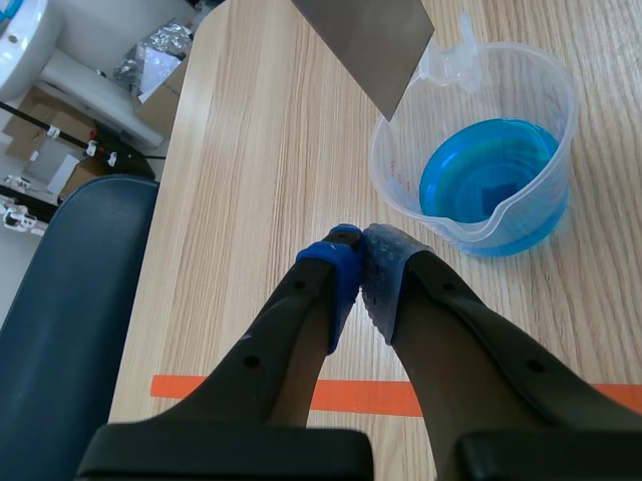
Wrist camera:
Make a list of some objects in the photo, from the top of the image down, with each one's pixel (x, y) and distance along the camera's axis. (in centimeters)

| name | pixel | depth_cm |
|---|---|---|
| clear plastic bag | [175, 39] | 189.0 |
| white sink | [27, 42] | 163.9 |
| cardboard box | [158, 110] | 194.4 |
| cardboard box | [27, 137] | 194.5 |
| cardboard box | [88, 169] | 185.2 |
| clear plastic measuring cup | [510, 210] | 16.1 |
| dark blue chair | [63, 333] | 45.7 |
| orange tape strip | [363, 397] | 25.4 |

